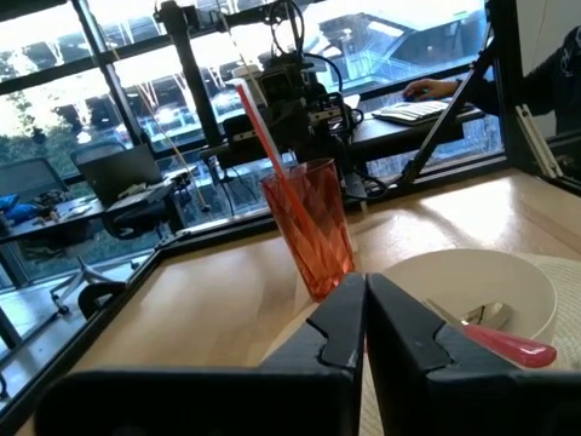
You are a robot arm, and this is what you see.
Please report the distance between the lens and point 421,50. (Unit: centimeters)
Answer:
Estimated at 297.3 cm.
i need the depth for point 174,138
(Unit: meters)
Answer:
Maybe 3.393 m.
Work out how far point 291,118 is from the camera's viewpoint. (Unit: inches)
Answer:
Approximately 21.5 in.
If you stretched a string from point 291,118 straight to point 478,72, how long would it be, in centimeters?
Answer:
My estimate is 36.4 cm.
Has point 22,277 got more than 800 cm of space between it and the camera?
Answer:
no
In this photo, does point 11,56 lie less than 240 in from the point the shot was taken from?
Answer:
yes
